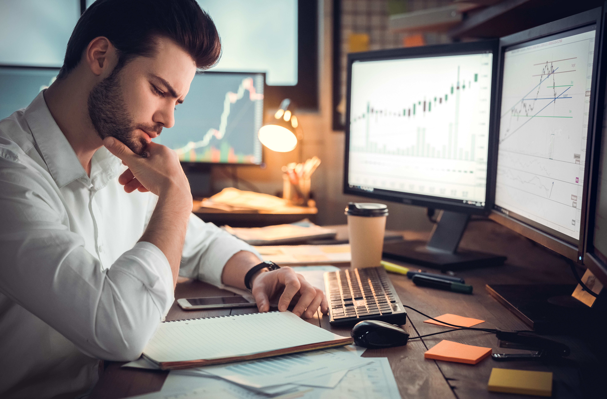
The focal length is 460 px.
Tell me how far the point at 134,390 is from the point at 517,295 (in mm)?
672

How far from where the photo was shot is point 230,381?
21.2 inches

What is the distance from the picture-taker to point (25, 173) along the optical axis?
67 cm

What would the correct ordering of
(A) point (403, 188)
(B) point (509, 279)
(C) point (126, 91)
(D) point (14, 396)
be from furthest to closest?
(A) point (403, 188), (B) point (509, 279), (C) point (126, 91), (D) point (14, 396)

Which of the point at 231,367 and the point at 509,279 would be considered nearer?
the point at 231,367

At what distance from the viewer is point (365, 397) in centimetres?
51

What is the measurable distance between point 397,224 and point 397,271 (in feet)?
3.52

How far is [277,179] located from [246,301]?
1.40 m

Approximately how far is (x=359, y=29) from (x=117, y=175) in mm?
1453

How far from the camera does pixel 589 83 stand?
69 centimetres

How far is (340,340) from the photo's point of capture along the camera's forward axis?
64 centimetres

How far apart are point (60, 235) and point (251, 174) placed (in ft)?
5.20

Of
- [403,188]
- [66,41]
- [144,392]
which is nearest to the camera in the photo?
[144,392]

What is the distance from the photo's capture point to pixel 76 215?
836mm

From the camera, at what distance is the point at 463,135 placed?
3.67ft

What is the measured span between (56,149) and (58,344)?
1.06ft

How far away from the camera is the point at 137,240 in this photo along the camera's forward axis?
3.06ft

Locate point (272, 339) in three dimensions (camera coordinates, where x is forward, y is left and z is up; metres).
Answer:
(0.64, 0.04, -0.19)

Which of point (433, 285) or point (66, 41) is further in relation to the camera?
point (66, 41)

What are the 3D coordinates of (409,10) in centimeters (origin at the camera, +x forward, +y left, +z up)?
(202, -47, 84)

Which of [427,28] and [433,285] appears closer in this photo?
[433,285]

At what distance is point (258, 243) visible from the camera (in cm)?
130

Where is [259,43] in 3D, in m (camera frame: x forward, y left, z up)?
(2.19, 0.21, 0.75)
